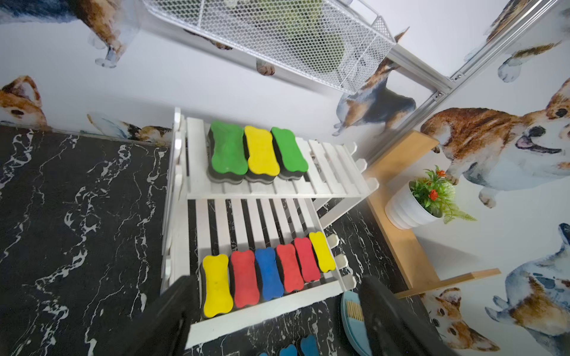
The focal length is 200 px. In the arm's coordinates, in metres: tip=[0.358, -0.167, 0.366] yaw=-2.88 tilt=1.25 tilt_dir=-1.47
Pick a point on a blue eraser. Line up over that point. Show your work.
Blue eraser: pixel (274, 289)
Going straight down, the gripper lands at: (197, 335)
Offset right in the picture ≈ 0.092 m
Offset up in the picture ≈ 0.053 m
Picture right, in the arm's axes = (cos(yaw), sin(yaw)) = (cos(-2.88), sin(-2.88)) = (-0.966, -0.259)
Picture up, in the arm's axes = (-sin(yaw), cos(yaw)) = (0.259, -0.966)
Move = offset right × picture right + offset up × picture up = 0.092 × (-0.966, -0.259) + 0.053 × (0.259, -0.966) = (-0.075, -0.075) m
Target = tip + move = (0.358, -0.167) + (-0.075, -0.075) = (0.283, -0.242) m
Length of the move = √((-0.075)² + (-0.075)²) = 0.106 m
Lined up already (within 0.02 m)? 0.106 ≥ 0.02, so no
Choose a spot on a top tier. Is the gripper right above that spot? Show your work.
Top tier: pixel (333, 178)
Going straight down, the gripper lands at: (197, 335)
Offset right in the picture ≈ 0.128 m
Offset up in the picture ≈ 0.171 m
Picture right, in the arm's axes = (cos(yaw), sin(yaw)) = (cos(-2.88), sin(-2.88)) = (-0.966, -0.259)
Picture up, in the arm's axes = (-sin(yaw), cos(yaw)) = (0.259, -0.966)
Move = offset right × picture right + offset up × picture up = 0.128 × (-0.966, -0.259) + 0.171 × (0.259, -0.966) = (-0.079, -0.198) m
Target = tip + move = (0.358, -0.167) + (-0.079, -0.198) = (0.279, -0.365) m
Length of the move = √((-0.079)² + (-0.198)²) = 0.213 m
Lined up (within 0.02 m)? 0.213 ≥ 0.02, so no
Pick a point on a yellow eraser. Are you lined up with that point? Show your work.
Yellow eraser: pixel (317, 238)
Going straight down, the gripper lands at: (197, 335)
Offset right in the picture ≈ 0.182 m
Offset up in the picture ≈ 0.148 m
Picture right, in the arm's axes = (cos(yaw), sin(yaw)) = (cos(-2.88), sin(-2.88)) = (-0.966, -0.259)
Picture up, in the arm's axes = (-sin(yaw), cos(yaw)) = (0.259, -0.966)
Move = offset right × picture right + offset up × picture up = 0.182 × (-0.966, -0.259) + 0.148 × (0.259, -0.966) = (-0.137, -0.190) m
Target = tip + move = (0.358, -0.167) + (-0.137, -0.190) = (0.221, -0.357) m
Length of the move = √((-0.137)² + (-0.190)²) = 0.234 m
Lined up (within 0.02 m)? 0.234 ≥ 0.02, so no
